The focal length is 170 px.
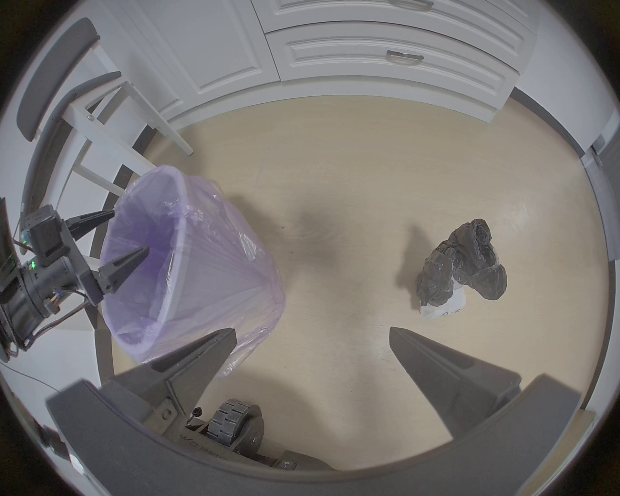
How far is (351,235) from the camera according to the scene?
0.340 metres

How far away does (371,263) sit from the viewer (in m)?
0.319

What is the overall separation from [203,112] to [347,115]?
652mm

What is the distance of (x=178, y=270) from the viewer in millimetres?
110

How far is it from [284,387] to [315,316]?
0.169 m

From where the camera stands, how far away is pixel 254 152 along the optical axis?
1.491 feet

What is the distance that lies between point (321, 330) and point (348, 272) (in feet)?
0.412

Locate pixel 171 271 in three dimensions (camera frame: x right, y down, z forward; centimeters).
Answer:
(-11.1, 1.8, 11.0)

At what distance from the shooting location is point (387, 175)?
0.358m

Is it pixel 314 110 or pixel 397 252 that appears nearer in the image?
pixel 397 252

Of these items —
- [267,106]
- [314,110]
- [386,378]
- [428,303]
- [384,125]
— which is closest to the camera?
[428,303]

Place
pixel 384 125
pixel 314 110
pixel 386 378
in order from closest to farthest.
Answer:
pixel 386 378, pixel 384 125, pixel 314 110

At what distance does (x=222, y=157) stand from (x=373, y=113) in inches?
20.07

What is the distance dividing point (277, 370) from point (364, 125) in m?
0.662

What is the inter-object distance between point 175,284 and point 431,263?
30.6cm

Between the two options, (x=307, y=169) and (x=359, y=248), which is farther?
(x=307, y=169)

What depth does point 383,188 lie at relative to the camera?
35.2 centimetres

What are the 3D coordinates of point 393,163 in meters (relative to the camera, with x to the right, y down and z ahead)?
(0.208, -0.212, 0.363)

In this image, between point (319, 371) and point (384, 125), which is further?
point (384, 125)

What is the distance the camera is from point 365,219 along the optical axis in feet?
1.124

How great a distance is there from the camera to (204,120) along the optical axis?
0.592 metres

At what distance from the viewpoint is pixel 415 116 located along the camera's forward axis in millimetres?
391

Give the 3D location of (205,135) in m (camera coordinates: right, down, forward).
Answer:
(-0.436, -0.472, 0.547)
